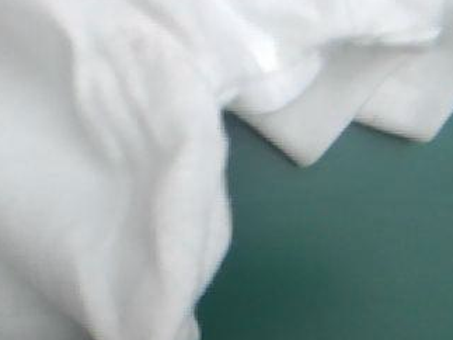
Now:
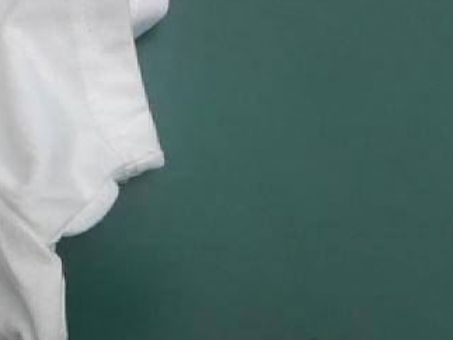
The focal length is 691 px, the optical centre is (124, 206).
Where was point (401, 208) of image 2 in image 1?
out of view
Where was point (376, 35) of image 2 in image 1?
out of view
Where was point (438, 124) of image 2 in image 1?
out of view
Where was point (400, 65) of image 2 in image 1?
out of view
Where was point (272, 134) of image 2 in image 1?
out of view
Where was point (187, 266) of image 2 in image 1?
out of view
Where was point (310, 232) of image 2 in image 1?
out of view
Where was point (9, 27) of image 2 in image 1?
out of view
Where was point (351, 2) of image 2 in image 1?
out of view
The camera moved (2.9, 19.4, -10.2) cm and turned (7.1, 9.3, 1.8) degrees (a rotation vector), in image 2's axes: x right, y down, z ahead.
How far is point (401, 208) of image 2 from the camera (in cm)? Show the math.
Same point in image 1: out of view, so can't triangulate
Depth ≈ 28.4 cm
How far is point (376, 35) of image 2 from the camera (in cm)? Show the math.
Same point in image 1: out of view, so can't triangulate
Depth ≈ 28.6 cm
